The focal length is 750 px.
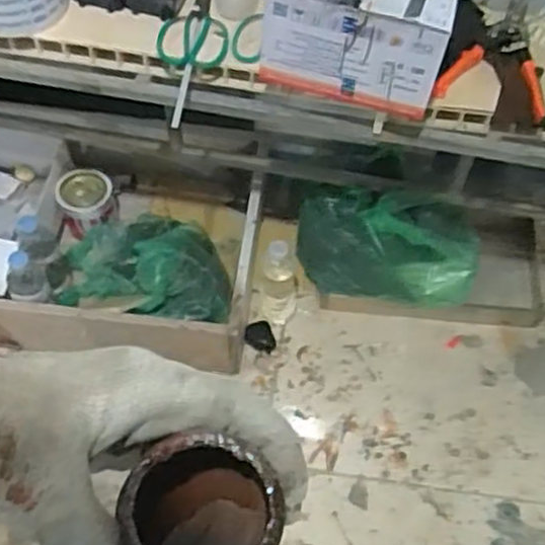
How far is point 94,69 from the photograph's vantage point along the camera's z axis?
1.06 m

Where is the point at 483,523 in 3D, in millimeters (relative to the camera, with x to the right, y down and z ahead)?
(341, 405, 1170)

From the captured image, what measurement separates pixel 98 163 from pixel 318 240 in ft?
1.62

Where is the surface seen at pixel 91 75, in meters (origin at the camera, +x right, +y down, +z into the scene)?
(-0.248, -0.270, 1.069)

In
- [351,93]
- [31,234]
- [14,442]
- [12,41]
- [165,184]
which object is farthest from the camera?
[165,184]

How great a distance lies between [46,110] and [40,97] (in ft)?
0.10

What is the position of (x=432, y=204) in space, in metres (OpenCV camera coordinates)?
(0.271, -0.115, 1.263)

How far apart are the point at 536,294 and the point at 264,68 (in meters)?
0.70

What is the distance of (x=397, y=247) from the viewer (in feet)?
4.07

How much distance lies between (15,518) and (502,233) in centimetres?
129.6

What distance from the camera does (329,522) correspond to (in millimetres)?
1182

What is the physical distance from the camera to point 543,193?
1.39 metres

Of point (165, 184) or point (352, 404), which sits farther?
point (165, 184)

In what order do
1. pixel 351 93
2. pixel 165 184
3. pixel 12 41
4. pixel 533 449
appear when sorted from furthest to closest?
pixel 165 184
pixel 533 449
pixel 12 41
pixel 351 93

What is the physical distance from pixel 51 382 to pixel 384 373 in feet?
3.59

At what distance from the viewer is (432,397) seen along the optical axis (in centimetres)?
128.9

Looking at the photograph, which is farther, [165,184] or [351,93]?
[165,184]

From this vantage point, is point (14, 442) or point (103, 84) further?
point (103, 84)

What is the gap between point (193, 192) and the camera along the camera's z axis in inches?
58.64

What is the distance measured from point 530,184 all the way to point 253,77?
636 mm

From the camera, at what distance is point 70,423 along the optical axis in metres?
0.26

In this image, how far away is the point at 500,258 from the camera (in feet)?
4.60

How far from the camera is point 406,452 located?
4.079ft
